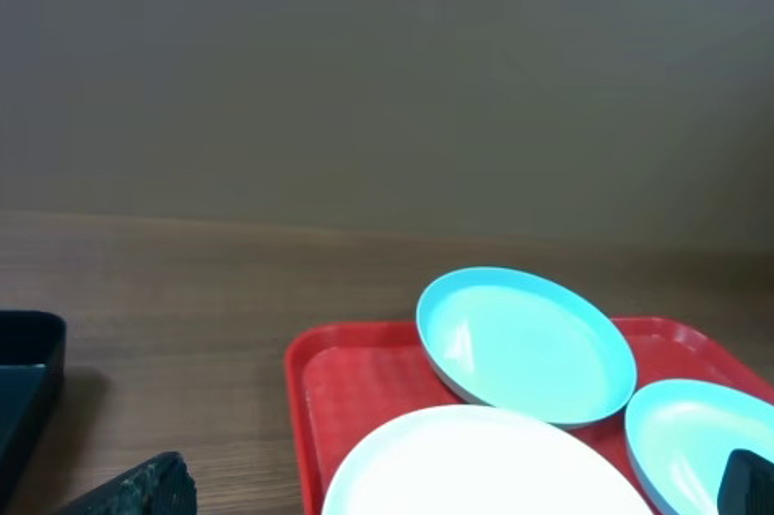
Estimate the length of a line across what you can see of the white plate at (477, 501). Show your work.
Physical size ≈ 18.2 cm
Edge pixels: (327, 494), (638, 494)
Size in the image = 638 − 327 = 311 px
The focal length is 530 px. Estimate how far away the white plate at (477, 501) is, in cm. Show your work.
Depth = focal length × physical size / size in the image = 530 × 18.2 / 311 = 31.0 cm
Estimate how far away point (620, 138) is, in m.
0.674
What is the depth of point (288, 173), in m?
0.569
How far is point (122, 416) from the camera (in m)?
0.315
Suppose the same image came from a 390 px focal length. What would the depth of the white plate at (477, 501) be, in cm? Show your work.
Depth = focal length × physical size / size in the image = 390 × 18.2 / 311 = 22.8 cm
